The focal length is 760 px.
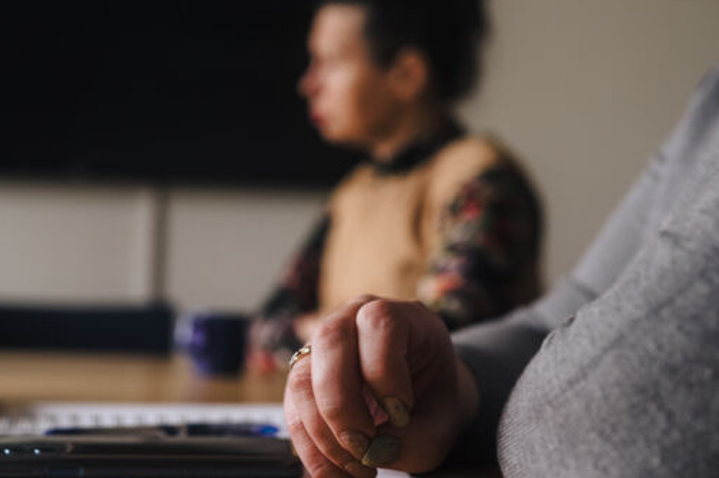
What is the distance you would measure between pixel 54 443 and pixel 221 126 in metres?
1.84

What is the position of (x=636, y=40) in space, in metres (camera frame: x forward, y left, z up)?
(2.31, -0.84, 0.60)

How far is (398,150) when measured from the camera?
1.51 metres

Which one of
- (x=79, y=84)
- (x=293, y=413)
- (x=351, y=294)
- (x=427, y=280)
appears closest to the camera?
(x=293, y=413)

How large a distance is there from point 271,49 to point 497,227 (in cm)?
124

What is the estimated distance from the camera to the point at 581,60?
7.62 ft

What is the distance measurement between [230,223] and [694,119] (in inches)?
65.5

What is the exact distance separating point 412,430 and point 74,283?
1.98 meters

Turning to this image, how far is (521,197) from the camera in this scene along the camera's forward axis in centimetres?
126

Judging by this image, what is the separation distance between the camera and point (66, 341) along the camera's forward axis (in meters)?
1.68

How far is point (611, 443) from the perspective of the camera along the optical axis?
0.29m

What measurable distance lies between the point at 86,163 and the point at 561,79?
1.41m

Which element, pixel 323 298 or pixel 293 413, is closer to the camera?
pixel 293 413

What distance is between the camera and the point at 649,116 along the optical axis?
7.59 feet

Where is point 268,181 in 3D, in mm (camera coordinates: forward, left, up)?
(2186, 256, 161)

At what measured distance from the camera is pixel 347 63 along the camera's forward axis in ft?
4.98

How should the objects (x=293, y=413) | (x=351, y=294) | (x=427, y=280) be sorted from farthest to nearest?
(x=351, y=294) > (x=427, y=280) > (x=293, y=413)

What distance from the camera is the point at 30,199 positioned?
2204 millimetres

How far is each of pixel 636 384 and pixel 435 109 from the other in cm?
133

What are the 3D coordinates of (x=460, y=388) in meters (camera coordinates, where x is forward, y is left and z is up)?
(0.47, -0.06, -0.09)

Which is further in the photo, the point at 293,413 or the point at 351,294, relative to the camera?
the point at 351,294

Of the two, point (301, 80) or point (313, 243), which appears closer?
point (313, 243)

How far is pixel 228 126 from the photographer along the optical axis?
2189 mm
